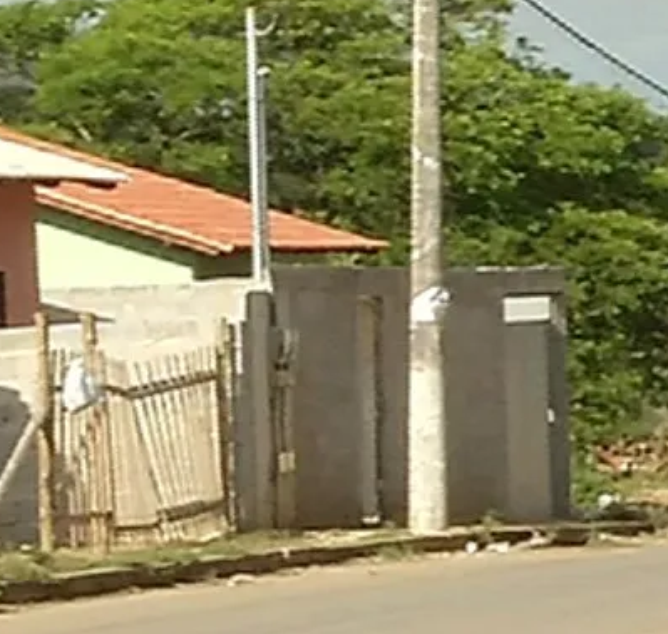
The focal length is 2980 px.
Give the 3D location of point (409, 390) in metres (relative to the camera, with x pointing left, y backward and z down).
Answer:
(-0.76, -30.17, 0.75)

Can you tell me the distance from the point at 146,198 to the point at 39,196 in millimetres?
2829

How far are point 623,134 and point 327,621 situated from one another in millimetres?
36422

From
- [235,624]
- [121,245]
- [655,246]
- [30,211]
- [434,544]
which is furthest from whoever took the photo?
[655,246]

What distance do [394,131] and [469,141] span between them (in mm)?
2103

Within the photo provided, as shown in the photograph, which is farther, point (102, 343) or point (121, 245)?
point (121, 245)

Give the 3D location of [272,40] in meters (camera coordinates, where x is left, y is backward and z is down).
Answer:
(1.23, -59.15, -5.47)

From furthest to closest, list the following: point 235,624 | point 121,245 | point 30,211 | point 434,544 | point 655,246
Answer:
point 655,246 → point 121,245 → point 30,211 → point 434,544 → point 235,624

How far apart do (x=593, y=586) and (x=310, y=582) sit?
7.55ft

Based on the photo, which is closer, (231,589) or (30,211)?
(231,589)

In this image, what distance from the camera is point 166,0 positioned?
59.4 meters

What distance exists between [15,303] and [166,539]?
7.35m

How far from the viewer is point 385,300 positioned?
30.9 m

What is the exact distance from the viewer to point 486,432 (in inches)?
1271

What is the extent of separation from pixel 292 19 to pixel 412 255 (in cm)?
2949

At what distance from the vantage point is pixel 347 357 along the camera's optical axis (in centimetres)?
2994

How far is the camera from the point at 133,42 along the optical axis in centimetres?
5640

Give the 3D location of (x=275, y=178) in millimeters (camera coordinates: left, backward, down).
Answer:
(1127, -57360, -2671)

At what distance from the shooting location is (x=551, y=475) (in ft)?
109

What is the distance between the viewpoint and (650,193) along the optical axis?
55.3 m

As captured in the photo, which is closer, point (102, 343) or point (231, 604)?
point (231, 604)

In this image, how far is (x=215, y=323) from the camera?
2770cm

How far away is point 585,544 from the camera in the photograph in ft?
98.2
